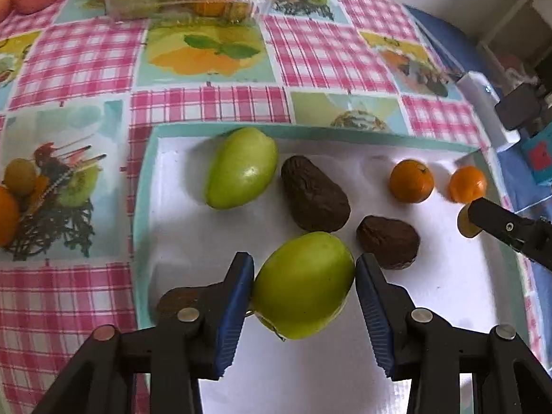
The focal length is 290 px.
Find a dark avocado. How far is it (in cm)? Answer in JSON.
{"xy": [315, 194], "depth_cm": 17.0}
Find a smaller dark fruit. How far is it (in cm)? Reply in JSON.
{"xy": [389, 241], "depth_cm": 17.8}
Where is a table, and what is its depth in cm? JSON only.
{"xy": [74, 67], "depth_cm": 17.6}
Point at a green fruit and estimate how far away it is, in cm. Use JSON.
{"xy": [303, 285], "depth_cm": 10.0}
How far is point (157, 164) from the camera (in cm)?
16.7
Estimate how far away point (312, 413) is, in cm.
13.8
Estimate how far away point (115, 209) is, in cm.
15.7
